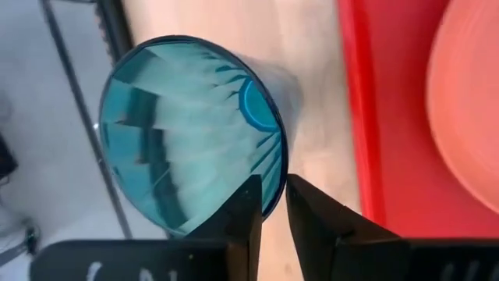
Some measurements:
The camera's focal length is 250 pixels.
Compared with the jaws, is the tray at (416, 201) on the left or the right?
Right
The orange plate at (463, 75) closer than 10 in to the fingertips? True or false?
True
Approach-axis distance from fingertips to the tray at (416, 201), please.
108 mm
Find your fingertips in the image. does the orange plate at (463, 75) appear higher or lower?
Higher
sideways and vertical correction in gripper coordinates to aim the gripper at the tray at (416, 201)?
Right 146 mm / down 78 mm
